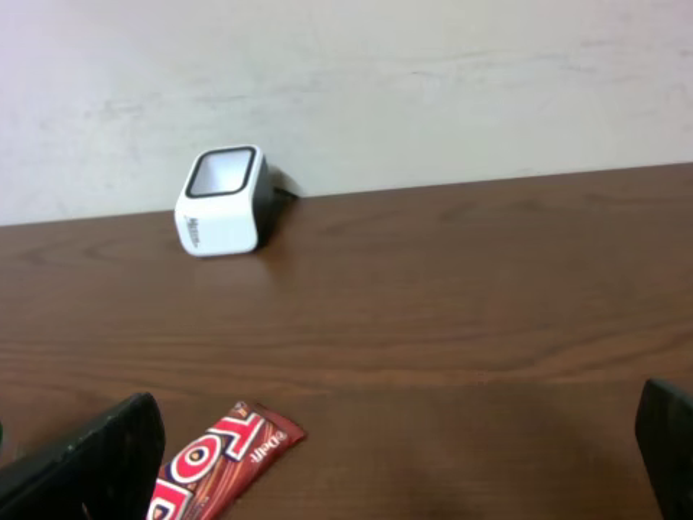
Input: If the scanner slid straight toward the gripper, which way would it move across this image, right or left?
Output: right
Input: Sweeping upward from the bottom border of the picture, would the scanner be reached before the red bar?
Output: no
Input: If the only one of the scanner and the red bar left unmoved is the one nearest the lens, is the scanner left unmoved?
Output: no
Input: If pixels are streamed from the bottom row upward, does the red bar arrive after the scanner?
Output: no
